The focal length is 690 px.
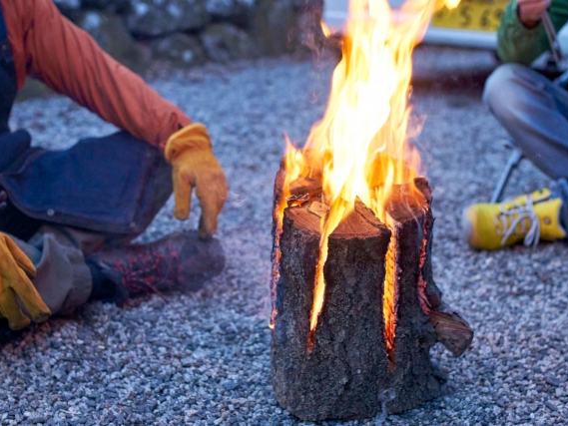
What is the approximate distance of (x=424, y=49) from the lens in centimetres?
619

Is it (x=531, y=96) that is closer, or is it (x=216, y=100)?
(x=531, y=96)

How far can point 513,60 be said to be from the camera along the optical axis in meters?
3.28

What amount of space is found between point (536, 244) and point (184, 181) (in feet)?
5.24

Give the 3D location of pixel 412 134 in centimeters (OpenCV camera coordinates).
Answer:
(43, -26, 229)

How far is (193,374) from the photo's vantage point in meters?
2.15

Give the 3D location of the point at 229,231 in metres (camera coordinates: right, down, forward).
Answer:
(-0.27, 0.09, 3.33)

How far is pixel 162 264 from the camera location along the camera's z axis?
2.64 metres

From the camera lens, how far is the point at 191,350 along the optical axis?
7.57 feet

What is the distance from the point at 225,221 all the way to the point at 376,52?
63.5 inches

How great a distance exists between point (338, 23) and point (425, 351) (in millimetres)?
3967

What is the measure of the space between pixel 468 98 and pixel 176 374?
428cm

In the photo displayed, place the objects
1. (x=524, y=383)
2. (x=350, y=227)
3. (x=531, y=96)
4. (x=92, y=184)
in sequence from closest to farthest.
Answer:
1. (x=350, y=227)
2. (x=524, y=383)
3. (x=92, y=184)
4. (x=531, y=96)

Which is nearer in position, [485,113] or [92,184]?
[92,184]

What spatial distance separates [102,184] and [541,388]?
166cm

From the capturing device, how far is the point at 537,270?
113 inches

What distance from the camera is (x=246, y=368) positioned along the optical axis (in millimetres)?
2196

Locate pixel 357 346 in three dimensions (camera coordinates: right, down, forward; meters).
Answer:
(0.20, 0.36, 1.83)

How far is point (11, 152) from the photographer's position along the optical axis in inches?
99.1

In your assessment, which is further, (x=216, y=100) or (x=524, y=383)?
(x=216, y=100)

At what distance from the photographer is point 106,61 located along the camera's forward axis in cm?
257

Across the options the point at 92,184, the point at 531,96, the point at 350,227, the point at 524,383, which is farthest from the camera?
the point at 531,96

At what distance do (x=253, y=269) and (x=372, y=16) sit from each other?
128 centimetres
